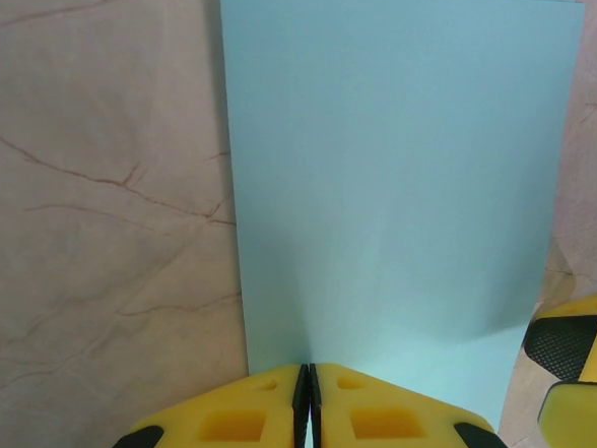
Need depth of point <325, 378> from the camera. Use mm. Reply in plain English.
78mm.

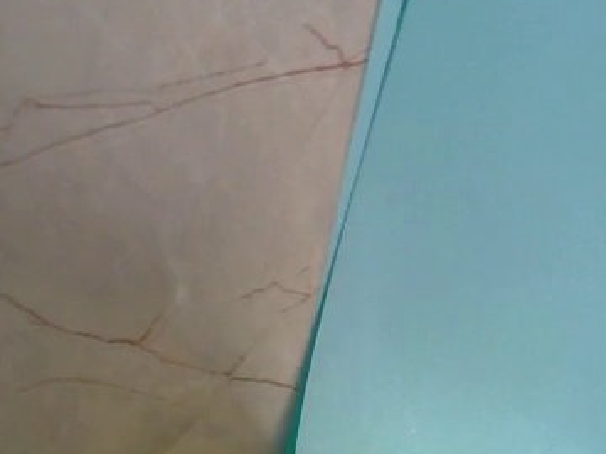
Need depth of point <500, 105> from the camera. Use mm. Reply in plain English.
96mm.

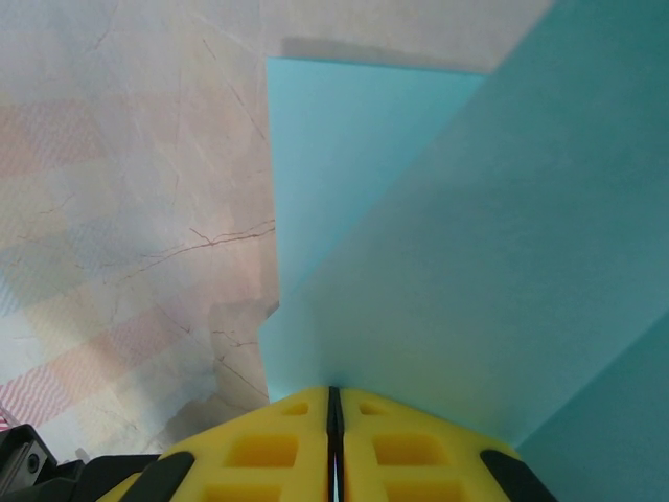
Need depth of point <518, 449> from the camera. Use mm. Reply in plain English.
68mm.

